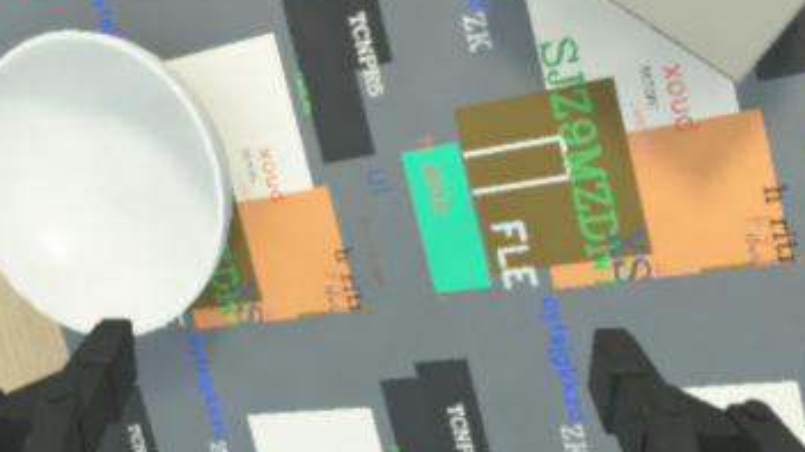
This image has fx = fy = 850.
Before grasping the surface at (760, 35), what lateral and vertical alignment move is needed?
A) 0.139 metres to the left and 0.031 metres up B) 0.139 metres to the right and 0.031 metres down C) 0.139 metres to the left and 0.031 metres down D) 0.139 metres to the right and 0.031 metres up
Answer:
D
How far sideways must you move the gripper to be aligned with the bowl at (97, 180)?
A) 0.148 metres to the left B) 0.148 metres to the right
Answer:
A
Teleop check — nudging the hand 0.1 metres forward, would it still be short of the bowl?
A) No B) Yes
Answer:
B
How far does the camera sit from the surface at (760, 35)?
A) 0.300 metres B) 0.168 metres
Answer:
A
